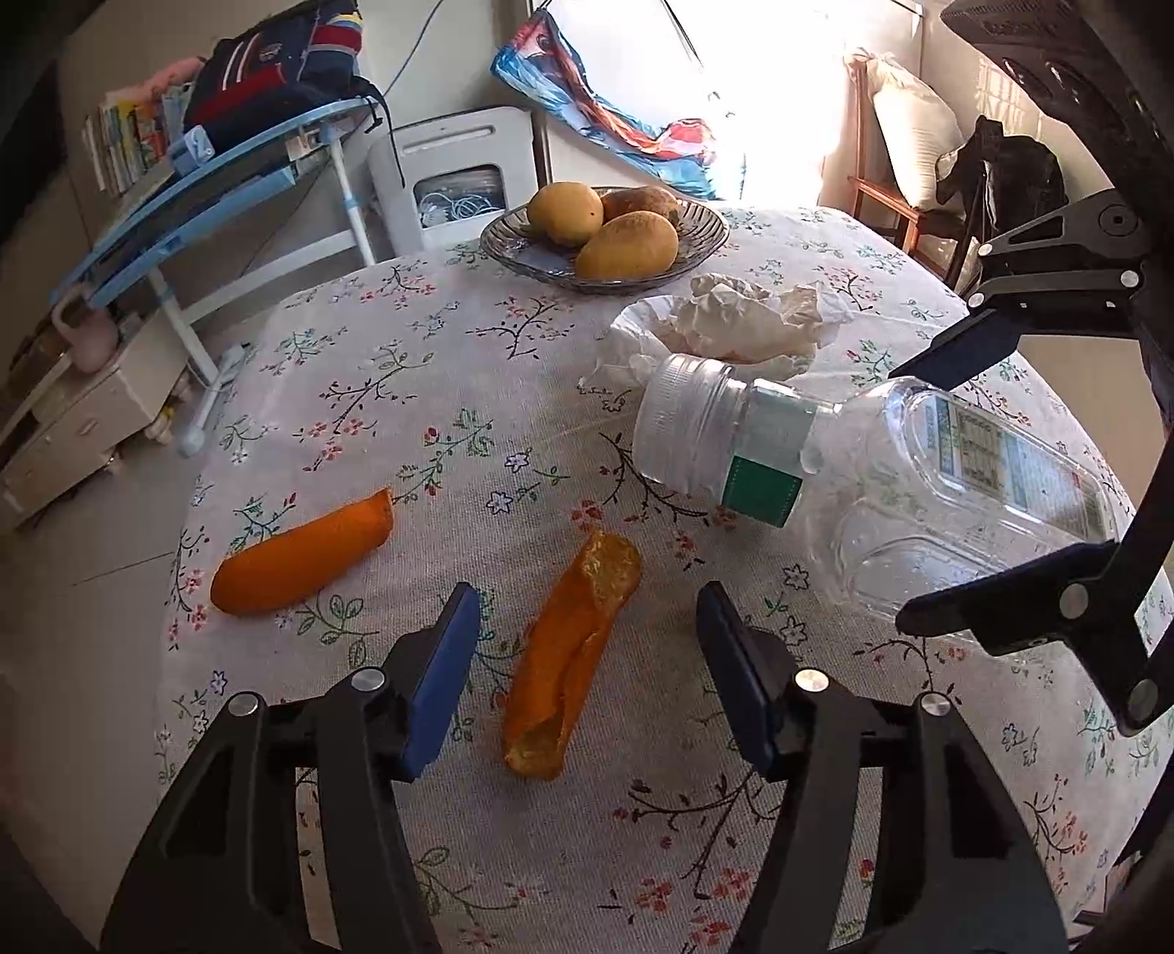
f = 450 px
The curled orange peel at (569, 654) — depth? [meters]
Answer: It's roughly 0.103 m from the lens.
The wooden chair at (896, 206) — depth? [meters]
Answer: It's roughly 0.820 m from the lens.
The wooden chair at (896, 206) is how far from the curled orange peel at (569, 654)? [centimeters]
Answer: Somewhere around 132.9 cm.
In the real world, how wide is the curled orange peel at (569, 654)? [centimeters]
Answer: Close to 1.9 cm.
